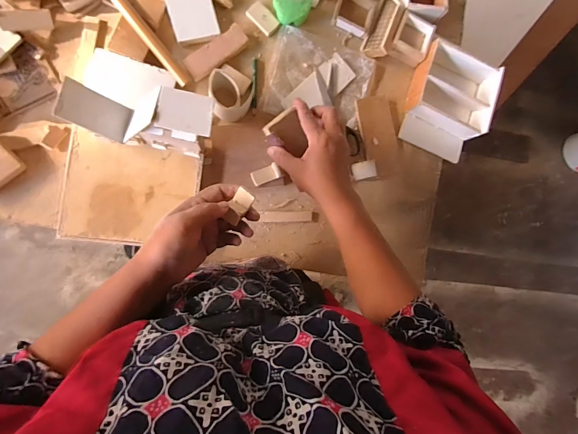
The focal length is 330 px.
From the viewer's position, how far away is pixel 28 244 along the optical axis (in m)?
1.23

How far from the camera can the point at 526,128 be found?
72.31 inches

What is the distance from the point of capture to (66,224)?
44.7 centimetres

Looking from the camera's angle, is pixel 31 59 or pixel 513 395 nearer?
pixel 31 59

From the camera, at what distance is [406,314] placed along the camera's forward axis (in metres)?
0.39

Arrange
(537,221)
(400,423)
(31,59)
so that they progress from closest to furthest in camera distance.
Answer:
(400,423) → (31,59) → (537,221)

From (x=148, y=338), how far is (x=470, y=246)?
1557 millimetres

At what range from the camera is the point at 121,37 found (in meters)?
0.48

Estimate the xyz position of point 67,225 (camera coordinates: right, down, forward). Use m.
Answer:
(-0.298, 0.012, 0.447)

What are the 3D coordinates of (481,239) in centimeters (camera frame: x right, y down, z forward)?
(84.7, 10.0, 146.2)

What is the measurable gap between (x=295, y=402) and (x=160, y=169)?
35.6cm

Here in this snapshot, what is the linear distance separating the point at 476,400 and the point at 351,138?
0.39 m

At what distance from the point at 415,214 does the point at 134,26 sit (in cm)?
52.5

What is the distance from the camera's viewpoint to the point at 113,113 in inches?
14.83

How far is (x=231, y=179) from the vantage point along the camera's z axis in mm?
502

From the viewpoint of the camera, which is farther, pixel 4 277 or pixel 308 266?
pixel 4 277

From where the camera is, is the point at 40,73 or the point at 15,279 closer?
the point at 40,73

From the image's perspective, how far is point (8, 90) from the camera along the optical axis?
0.46m

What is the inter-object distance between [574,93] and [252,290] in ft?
6.43

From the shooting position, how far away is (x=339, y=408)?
229 mm

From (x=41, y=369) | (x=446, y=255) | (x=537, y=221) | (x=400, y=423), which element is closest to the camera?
(x=400, y=423)

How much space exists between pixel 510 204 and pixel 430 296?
2.109ft

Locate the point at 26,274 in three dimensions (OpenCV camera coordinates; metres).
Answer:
(-0.969, 0.212, 1.224)
